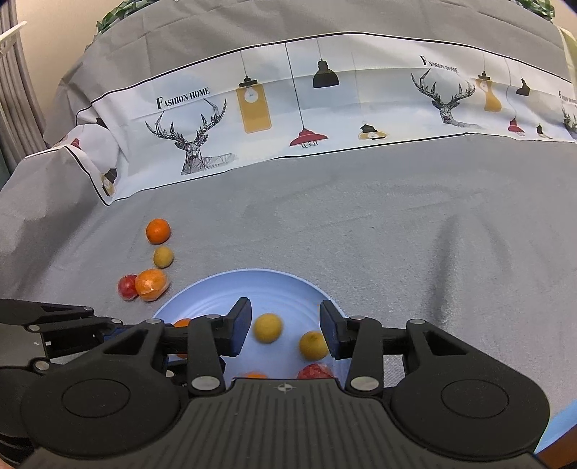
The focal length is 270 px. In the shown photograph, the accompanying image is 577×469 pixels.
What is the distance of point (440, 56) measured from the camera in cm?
45.1

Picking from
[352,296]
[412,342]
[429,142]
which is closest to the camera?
[412,342]

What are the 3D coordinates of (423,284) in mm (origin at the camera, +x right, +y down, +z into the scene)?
(140, 43, 249)

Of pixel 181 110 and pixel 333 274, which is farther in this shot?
pixel 181 110

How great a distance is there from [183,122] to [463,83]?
0.683m

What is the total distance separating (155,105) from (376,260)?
0.573 m

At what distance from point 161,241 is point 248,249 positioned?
0.137 metres

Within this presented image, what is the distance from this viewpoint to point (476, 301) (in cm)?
21.6

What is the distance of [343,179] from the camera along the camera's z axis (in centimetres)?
41.0

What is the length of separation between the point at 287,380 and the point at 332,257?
25.0 cm

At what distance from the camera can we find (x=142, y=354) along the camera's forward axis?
0.065 m

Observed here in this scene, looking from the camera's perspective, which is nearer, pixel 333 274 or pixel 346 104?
pixel 333 274

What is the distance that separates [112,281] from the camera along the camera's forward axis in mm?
322

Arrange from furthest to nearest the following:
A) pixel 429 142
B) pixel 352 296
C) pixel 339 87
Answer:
pixel 339 87 > pixel 429 142 > pixel 352 296

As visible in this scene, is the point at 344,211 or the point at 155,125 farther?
the point at 155,125

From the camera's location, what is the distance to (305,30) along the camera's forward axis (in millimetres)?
446

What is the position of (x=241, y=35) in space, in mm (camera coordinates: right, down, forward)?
(-96, -448, 454)

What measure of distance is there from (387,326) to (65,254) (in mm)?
511

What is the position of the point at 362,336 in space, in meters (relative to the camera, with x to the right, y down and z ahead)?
(0.025, 0.031, 0.084)

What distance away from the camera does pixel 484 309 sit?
8.17 inches

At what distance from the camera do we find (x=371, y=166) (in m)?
0.428

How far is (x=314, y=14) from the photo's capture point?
42.7 centimetres

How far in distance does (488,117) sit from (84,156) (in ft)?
3.151
